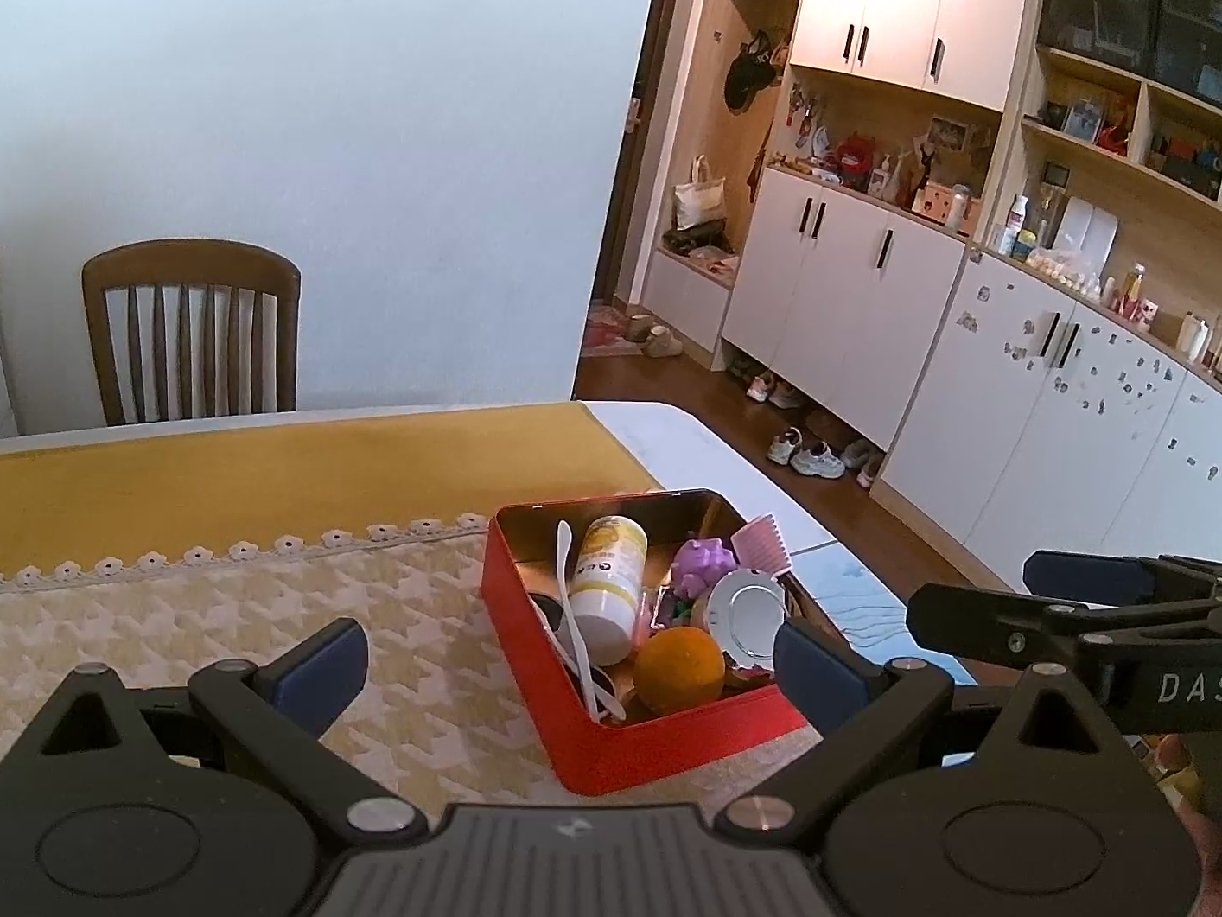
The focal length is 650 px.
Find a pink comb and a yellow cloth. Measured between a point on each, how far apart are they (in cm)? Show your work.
Pink comb: at (758, 543), depth ≈ 43.6 cm
Yellow cloth: at (168, 496), depth ≈ 44.7 cm
Offset across the image ≈ 45.4 cm
Depth offset = 44.7 − 43.6 = 1.1 cm
Straight-line distance = √(offset across the image² + depth offset²) = √(45.4² + 1.1²) = 45.4 cm
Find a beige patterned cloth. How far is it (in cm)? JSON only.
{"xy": [441, 726], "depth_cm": 34.3}
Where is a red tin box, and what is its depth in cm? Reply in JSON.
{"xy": [595, 757], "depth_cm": 29.9}
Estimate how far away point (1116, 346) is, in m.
1.309
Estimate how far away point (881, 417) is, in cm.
211.3
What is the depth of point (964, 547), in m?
1.853
